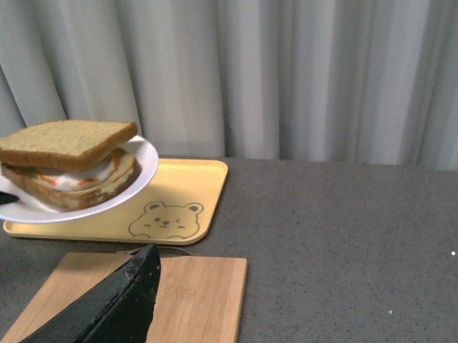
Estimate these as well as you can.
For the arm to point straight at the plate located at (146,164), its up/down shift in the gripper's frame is 164 millimetres down.
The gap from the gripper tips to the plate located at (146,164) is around 419 millimetres.
